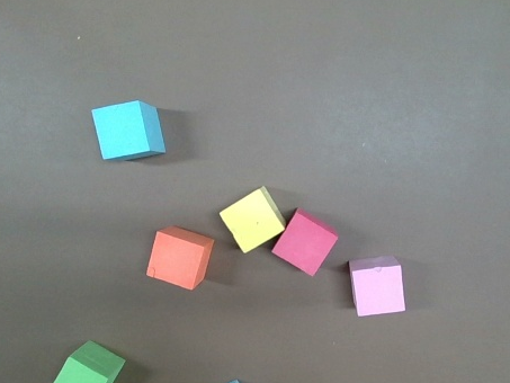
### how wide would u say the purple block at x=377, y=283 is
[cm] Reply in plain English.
The real-world width of the purple block at x=377, y=283 is close to 6.0 cm.

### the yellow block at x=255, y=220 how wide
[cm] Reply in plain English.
The breadth of the yellow block at x=255, y=220 is about 6.3 cm.

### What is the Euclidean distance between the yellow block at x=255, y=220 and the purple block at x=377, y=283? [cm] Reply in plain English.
A straight line from the yellow block at x=255, y=220 to the purple block at x=377, y=283 would be 16.8 cm long.

